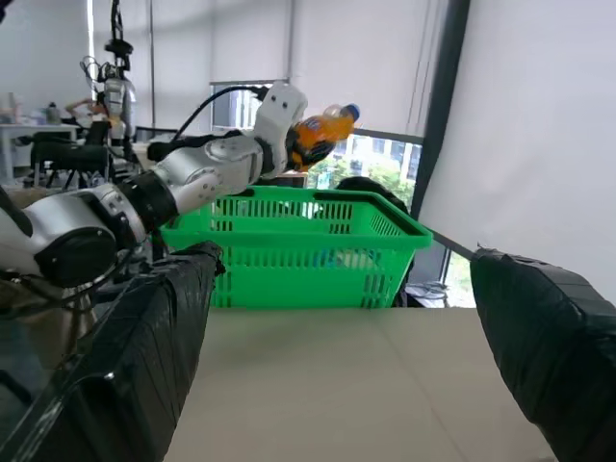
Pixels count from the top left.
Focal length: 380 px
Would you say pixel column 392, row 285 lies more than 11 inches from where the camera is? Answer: Yep
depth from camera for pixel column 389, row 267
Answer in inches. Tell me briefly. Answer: 22.8 inches or so.
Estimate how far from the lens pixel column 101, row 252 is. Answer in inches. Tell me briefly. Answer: About 13.1 inches from the camera.
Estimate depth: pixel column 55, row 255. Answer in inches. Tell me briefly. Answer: 12.1 inches from the camera.
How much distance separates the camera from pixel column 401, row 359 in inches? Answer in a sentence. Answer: It's about 18.1 inches away.
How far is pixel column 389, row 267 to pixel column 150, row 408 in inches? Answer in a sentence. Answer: The distance is about 21.2 inches.
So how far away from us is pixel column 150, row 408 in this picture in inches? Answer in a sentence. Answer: It's roughly 2.5 inches from the lens.
